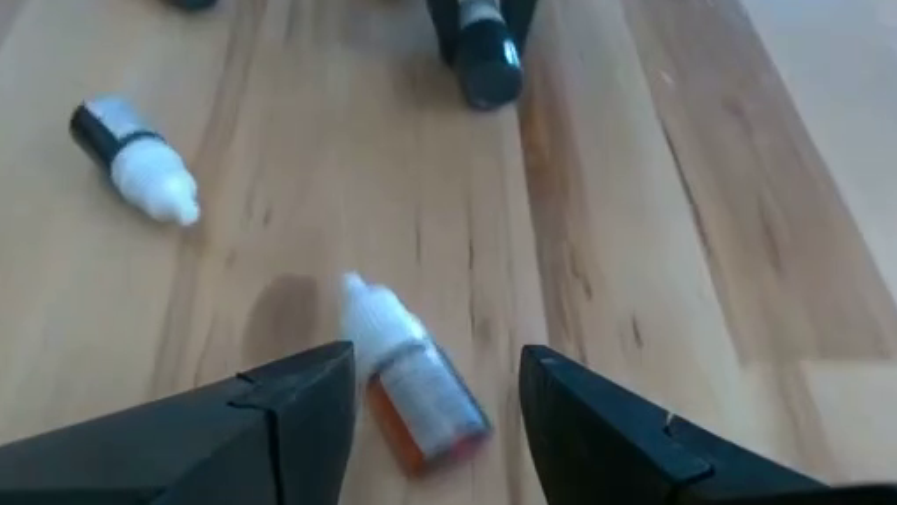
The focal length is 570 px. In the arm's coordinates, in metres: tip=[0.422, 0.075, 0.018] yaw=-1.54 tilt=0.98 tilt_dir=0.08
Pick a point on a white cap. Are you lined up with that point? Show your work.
White cap: pixel (379, 324)
Going straight down, the gripper lands at: (444, 385)
Gap right in the picture ~ -0.014 m
Gap up in the picture ~ 0.014 m
Picture right, in the arm's axes = (cos(yaw), sin(yaw)) = (cos(-1.54), sin(-1.54)) = (0.031, -1.000)
Picture up, in the arm's axes = (-sin(yaw), cos(yaw)) = (1.000, 0.031)
Move = gap right * picture right + gap up * picture up = -0.014 * (0.031, -1.000) + 0.014 * (1.000, 0.031) = (0.014, 0.014) m
Target = tip + move = (0.422, 0.075) + (0.014, 0.014) = (0.436, 0.089) m
Distance to move = sqrt(0.014**2 + 0.014**2) = 0.01980 m
Lined up (within 0.02 m)? 0.01980 < 0.02, so yes
